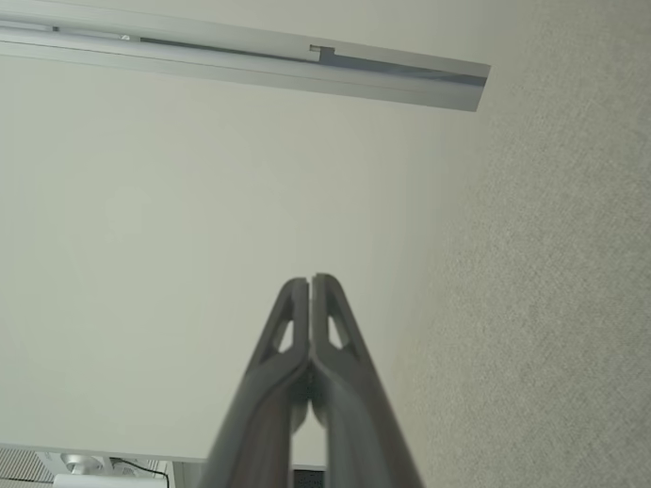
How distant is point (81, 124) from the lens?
704mm

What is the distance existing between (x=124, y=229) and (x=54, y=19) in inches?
13.36

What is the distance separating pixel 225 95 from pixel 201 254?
0.966 feet

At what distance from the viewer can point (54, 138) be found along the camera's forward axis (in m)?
0.714

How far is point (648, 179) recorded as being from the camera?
0.195m

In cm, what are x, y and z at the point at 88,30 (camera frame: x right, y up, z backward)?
(-33.7, 30.2, -63.8)

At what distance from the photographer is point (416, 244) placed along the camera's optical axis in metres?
0.829

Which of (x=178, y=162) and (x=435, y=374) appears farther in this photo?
(x=178, y=162)

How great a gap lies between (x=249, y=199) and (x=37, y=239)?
0.398 meters

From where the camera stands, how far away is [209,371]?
1.002 meters

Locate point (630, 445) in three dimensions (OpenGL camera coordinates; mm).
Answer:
(122, -81, -188)

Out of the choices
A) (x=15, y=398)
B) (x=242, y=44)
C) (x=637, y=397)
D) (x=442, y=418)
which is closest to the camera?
(x=637, y=397)

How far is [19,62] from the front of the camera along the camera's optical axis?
0.654 metres

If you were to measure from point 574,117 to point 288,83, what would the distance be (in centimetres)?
50.3

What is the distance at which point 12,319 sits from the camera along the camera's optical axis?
908 mm

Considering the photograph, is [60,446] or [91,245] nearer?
[91,245]

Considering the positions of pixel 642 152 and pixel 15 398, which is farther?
pixel 15 398

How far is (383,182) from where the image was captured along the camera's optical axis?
765 mm

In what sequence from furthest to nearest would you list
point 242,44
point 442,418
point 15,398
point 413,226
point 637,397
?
point 15,398, point 413,226, point 242,44, point 442,418, point 637,397

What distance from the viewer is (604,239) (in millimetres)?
217

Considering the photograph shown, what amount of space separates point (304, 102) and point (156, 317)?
0.524 metres

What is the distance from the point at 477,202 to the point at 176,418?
3.197 feet

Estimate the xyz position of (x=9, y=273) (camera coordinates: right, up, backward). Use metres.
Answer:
(-0.601, -0.056, -0.848)
